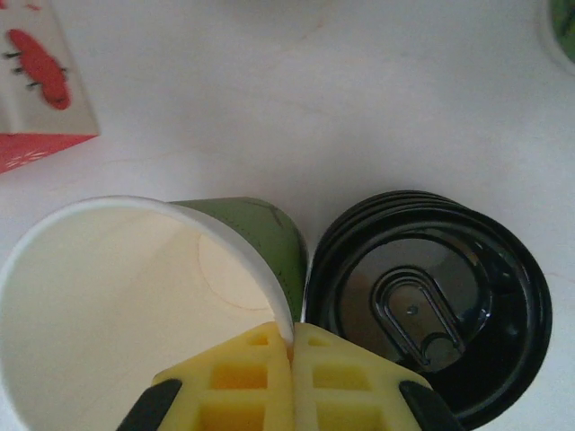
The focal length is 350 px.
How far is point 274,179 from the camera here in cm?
18.9

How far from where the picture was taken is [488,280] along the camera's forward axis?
136 mm

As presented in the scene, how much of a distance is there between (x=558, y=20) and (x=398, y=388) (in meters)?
0.158

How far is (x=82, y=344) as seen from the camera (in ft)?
0.394

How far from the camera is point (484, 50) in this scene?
16.2 centimetres

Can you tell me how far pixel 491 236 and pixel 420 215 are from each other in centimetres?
2.8

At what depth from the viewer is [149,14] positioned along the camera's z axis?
0.185m

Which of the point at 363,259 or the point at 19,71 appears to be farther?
the point at 19,71

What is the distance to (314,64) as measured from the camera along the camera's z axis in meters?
0.175

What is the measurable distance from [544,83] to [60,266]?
0.209 metres

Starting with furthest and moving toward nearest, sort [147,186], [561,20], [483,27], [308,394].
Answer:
[147,186], [483,27], [561,20], [308,394]

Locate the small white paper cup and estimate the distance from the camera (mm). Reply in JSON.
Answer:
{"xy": [117, 296], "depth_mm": 136}

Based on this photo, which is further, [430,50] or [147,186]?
[147,186]

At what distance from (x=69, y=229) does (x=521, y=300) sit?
0.499 ft

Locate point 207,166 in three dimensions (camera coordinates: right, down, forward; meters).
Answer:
(-0.043, -0.027, 0.194)

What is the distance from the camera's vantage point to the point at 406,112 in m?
0.172

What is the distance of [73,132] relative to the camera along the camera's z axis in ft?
0.599

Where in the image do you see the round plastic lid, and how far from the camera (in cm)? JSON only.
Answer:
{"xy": [431, 304], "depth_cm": 13.9}

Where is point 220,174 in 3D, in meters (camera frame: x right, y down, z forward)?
(-0.036, -0.022, 0.194)
